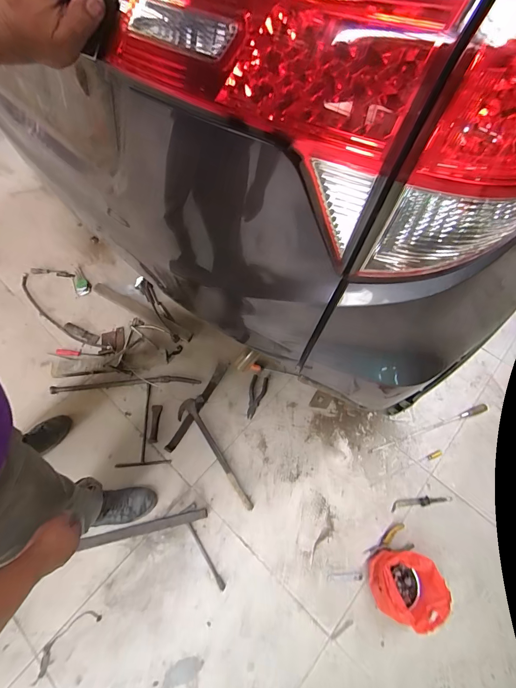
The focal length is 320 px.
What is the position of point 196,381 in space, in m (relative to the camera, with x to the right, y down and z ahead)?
(-0.244, 0.146, 1.274)

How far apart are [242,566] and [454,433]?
0.87 meters

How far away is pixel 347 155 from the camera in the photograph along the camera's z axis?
0.30 metres

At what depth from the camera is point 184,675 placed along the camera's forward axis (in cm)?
88.6

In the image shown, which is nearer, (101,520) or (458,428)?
(101,520)

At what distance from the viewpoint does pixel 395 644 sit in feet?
3.02

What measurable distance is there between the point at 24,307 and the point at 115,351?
50.8cm

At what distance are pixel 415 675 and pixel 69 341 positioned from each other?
1.59 metres

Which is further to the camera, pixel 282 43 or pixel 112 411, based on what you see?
pixel 112 411

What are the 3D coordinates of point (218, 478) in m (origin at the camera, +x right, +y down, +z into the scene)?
(-0.136, 0.465, 1.115)

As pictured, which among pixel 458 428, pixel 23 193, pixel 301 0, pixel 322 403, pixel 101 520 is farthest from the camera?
pixel 23 193

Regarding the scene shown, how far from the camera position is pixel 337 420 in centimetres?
121.0

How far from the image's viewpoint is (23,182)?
5.752 feet

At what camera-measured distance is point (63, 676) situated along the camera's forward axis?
88.7 cm

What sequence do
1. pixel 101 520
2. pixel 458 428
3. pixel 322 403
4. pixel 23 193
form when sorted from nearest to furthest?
pixel 322 403, pixel 101 520, pixel 458 428, pixel 23 193

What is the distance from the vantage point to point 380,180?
0.31 meters

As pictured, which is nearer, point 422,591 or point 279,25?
point 279,25

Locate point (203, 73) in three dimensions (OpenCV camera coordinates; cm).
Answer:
(-5.2, -26.0, 31.0)

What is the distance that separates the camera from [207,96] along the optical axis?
32.5cm

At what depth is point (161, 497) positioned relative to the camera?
3.561 ft

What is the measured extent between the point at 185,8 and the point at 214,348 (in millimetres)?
1098

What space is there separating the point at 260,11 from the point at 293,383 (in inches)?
43.42

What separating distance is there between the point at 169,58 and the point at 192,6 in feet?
0.15
